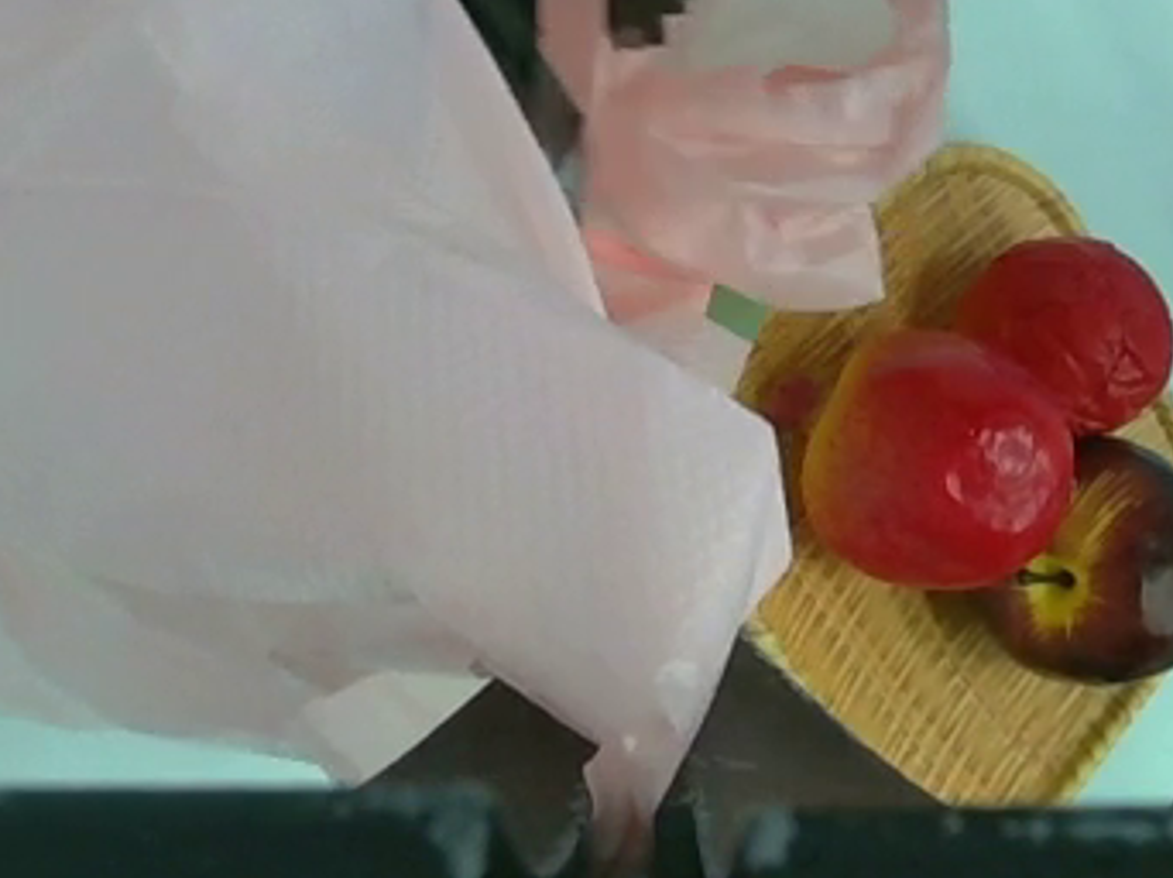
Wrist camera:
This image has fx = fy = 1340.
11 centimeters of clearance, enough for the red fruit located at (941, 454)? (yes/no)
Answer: yes
